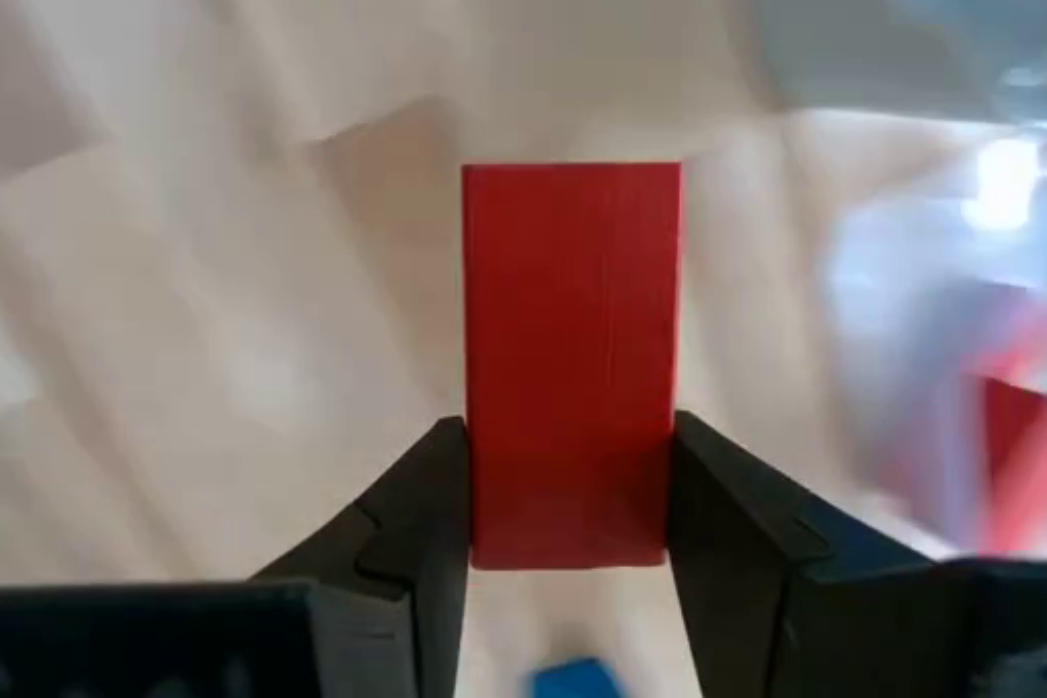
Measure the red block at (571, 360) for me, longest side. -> about 57 millimetres
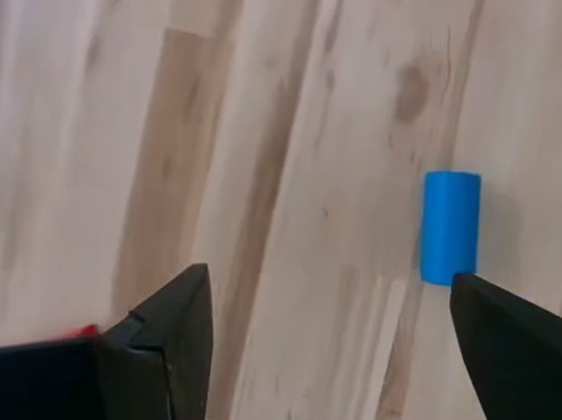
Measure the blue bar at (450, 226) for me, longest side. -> about 63 millimetres
